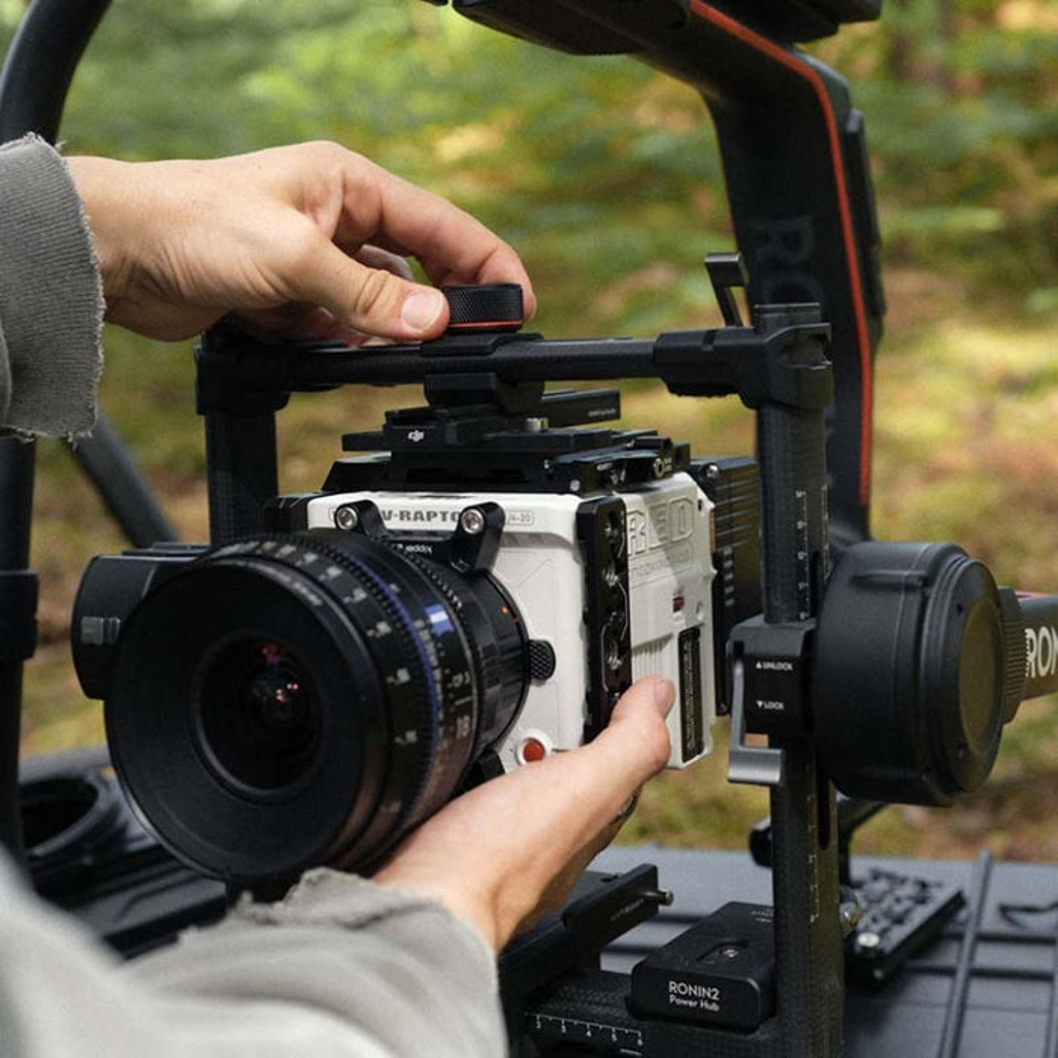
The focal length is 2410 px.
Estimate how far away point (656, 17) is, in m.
0.908
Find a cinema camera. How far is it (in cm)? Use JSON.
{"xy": [419, 620], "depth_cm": 80.4}
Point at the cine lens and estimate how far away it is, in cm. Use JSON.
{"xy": [309, 700], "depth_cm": 81.2}
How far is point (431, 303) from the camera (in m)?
0.905
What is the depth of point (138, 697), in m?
0.826
